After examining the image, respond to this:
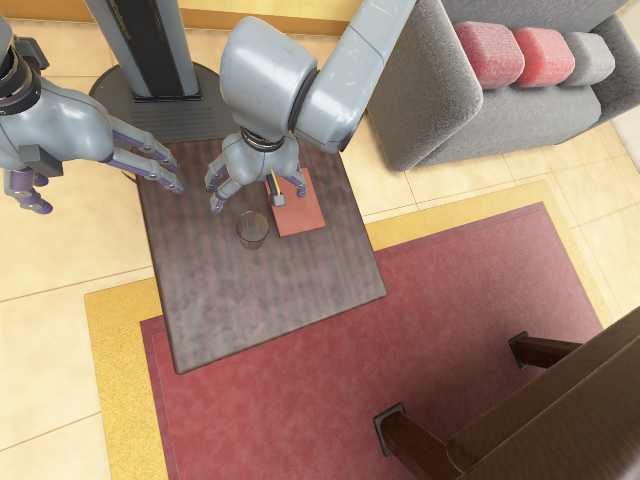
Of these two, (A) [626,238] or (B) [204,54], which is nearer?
(B) [204,54]

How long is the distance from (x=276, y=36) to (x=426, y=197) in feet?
5.16

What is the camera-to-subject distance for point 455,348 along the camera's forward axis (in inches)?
53.69

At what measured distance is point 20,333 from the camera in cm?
88.7

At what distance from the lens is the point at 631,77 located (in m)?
1.60

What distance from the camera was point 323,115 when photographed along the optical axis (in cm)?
22.6

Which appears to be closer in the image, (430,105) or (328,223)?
(328,223)

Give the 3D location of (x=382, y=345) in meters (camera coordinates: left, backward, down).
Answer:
(-0.327, -1.247, 0.552)

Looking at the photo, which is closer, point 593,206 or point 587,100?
point 587,100

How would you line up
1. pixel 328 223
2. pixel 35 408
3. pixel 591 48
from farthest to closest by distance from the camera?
1. pixel 591 48
2. pixel 35 408
3. pixel 328 223

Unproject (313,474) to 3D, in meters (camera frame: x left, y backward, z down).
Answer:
(0.028, -1.026, 1.009)

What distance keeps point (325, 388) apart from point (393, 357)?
1.280 feet

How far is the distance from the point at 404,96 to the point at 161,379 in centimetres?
172.5

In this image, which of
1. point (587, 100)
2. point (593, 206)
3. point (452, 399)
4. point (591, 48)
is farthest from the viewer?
point (593, 206)

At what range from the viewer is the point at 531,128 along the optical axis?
1.51 meters

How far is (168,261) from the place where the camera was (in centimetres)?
54.7

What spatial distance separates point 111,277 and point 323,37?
1.94m

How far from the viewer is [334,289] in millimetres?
642

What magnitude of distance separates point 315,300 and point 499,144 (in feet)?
5.53

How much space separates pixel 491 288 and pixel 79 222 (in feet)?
7.33

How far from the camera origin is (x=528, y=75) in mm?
1356

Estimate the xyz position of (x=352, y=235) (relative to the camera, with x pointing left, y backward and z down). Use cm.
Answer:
(-9.5, -69.5, -1.3)

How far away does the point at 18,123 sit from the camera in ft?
0.68
